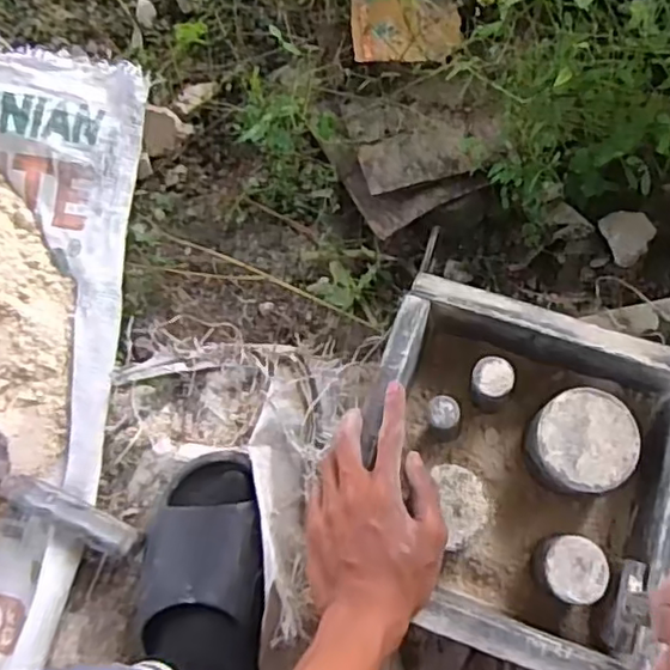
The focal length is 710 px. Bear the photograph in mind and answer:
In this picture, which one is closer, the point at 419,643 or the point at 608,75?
the point at 608,75

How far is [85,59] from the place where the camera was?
0.773m

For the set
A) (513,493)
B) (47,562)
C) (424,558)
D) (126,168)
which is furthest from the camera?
(126,168)

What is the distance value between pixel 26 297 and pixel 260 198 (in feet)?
0.796

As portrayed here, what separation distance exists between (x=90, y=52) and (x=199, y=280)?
1.010 ft

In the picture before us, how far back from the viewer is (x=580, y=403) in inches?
20.76

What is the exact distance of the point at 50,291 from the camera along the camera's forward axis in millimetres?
732

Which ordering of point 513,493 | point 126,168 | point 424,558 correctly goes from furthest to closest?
point 126,168 > point 513,493 > point 424,558

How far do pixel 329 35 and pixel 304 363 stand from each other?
1.128 feet

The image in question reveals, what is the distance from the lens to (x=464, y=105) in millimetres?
689

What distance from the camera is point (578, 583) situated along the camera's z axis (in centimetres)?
50.1

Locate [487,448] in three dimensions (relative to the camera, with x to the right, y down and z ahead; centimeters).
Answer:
(13.0, 9.3, 60.2)

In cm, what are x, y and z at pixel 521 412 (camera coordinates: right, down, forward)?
(16.1, 6.5, 60.8)

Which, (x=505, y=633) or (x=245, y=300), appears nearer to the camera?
(x=505, y=633)

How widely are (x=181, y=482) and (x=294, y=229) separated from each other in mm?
260

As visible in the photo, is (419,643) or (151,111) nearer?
(419,643)

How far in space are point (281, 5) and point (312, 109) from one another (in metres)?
0.140

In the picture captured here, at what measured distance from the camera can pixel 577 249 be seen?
26.63 inches

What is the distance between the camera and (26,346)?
0.702 m

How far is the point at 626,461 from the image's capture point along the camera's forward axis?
51.5cm

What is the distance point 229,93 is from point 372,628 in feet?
1.825

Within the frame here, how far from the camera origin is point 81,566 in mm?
672

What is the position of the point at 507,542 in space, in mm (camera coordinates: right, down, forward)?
(140, 164, 580)
